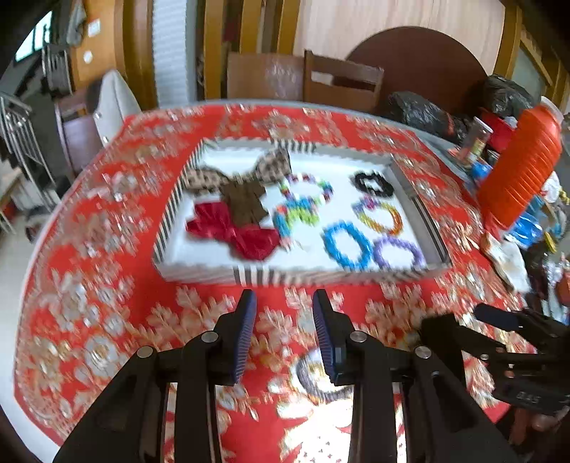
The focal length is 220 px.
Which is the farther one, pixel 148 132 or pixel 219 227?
pixel 148 132

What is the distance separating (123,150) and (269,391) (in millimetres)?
513

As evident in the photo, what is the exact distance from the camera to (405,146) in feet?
1.60

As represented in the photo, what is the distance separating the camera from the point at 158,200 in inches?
10.65

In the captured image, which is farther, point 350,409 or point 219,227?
point 219,227

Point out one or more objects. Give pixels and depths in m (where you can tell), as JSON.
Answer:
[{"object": "striped-edged white tray", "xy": [249, 276], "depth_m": 0.192}, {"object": "red bow", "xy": [235, 232], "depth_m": 0.222}, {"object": "orange ribbed container", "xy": [520, 164]}, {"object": "brown dotted bow", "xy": [273, 167], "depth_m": 0.280}]

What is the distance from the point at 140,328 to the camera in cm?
16.6

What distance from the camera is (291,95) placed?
86.7 centimetres

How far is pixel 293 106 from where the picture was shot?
53.7cm

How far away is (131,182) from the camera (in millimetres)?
291

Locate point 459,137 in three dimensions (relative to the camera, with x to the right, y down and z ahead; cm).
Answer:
(84.8, -49.6, 72.5)

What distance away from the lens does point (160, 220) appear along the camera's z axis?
250mm

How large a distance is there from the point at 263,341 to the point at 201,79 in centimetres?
132.4

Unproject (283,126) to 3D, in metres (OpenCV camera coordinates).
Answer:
(-0.005, -0.251, 0.445)

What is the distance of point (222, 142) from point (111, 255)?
0.23m

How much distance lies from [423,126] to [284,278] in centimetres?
93.7

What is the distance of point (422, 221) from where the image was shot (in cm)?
27.1

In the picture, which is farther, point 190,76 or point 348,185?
point 190,76
